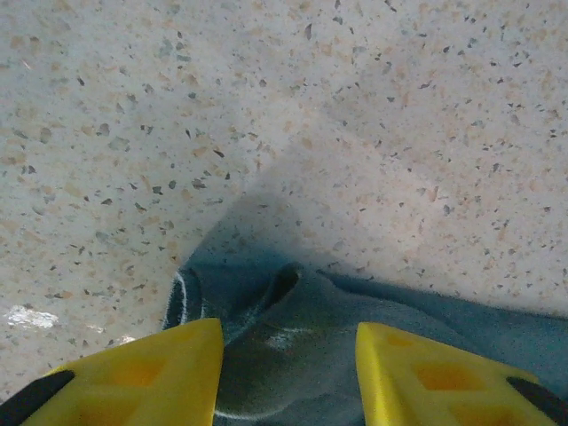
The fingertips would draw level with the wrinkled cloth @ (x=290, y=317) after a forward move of 2 cm.
